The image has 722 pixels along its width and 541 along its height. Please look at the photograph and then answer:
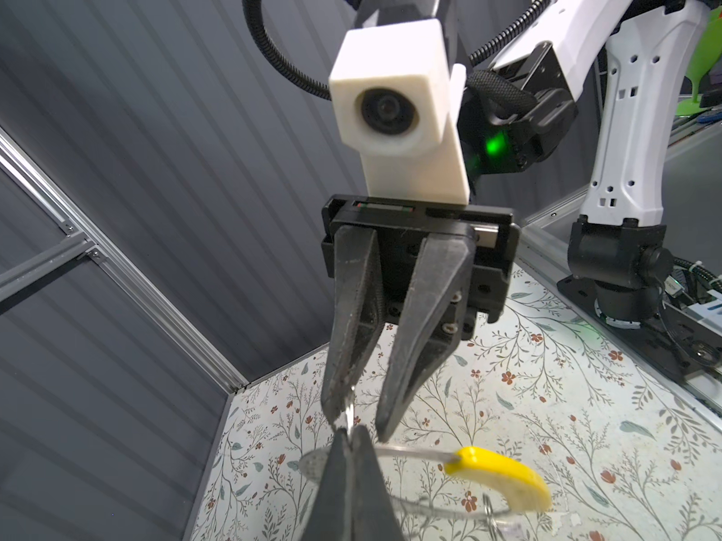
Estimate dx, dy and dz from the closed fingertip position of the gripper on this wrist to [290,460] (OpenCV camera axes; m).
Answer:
(-0.118, 0.256, 0.427)

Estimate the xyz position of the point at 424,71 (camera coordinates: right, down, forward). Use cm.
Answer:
(1.9, -5.5, 9.0)

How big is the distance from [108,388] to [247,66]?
58.0cm

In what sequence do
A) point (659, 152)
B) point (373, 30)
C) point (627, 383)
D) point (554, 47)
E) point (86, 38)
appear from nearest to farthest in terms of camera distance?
1. point (373, 30)
2. point (554, 47)
3. point (659, 152)
4. point (627, 383)
5. point (86, 38)

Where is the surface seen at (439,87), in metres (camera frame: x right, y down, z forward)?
(0.025, -0.055, 0.098)

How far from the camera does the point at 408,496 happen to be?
0.392 metres

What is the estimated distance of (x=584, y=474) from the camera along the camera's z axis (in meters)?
0.329

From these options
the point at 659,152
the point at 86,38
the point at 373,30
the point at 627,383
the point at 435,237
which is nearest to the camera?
the point at 373,30

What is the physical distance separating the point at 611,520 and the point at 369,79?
1.358ft

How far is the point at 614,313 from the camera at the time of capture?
0.411 meters

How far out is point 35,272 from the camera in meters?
0.474

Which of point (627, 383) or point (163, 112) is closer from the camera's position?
point (627, 383)

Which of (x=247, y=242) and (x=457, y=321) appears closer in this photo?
(x=457, y=321)

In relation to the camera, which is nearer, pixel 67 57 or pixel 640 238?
pixel 640 238

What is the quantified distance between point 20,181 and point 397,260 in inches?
29.36

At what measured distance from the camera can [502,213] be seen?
0.145 meters

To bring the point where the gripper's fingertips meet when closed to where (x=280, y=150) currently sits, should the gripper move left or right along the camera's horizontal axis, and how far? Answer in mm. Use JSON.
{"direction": "left", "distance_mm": 152}

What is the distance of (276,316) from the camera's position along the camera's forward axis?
0.741 m

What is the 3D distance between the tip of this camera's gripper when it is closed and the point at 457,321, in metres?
0.086

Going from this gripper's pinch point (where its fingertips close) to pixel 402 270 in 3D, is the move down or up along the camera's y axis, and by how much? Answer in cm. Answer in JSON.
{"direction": "up", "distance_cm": 5.1}

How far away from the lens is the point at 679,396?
0.343m

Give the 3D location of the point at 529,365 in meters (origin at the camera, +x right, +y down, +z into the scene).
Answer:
(0.241, 0.128, 0.446)

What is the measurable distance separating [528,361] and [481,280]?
1.204ft

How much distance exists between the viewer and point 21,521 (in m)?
0.360

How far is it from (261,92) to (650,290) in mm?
632

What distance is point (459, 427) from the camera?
1.397 ft

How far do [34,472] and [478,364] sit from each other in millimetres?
641
